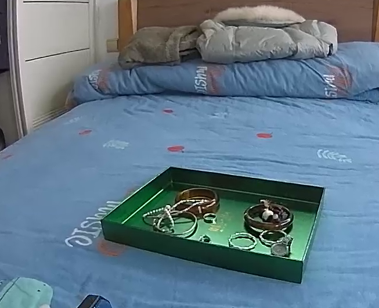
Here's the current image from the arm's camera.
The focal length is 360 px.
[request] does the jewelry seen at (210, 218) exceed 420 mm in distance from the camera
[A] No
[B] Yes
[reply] [B]
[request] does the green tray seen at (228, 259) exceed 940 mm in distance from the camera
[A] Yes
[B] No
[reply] [B]
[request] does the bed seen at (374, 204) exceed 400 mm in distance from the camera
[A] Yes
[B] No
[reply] [A]
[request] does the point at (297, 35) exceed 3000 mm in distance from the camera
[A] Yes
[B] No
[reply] [B]
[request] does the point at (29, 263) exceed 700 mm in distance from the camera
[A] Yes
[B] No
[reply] [B]
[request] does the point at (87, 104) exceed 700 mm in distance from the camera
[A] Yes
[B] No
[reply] [A]
